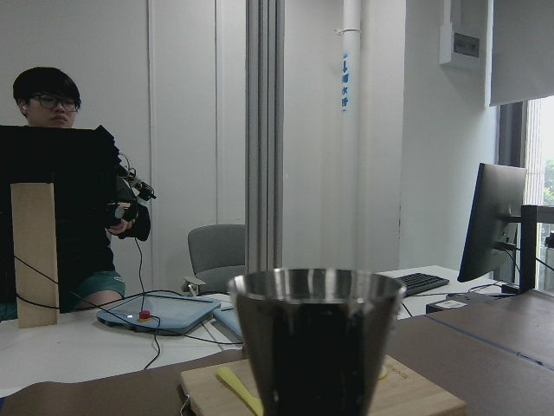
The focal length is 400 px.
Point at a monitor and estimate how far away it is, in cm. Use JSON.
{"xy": [495, 214], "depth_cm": 114.3}
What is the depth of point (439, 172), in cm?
267.3
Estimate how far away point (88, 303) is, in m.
1.314
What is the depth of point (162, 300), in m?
1.246
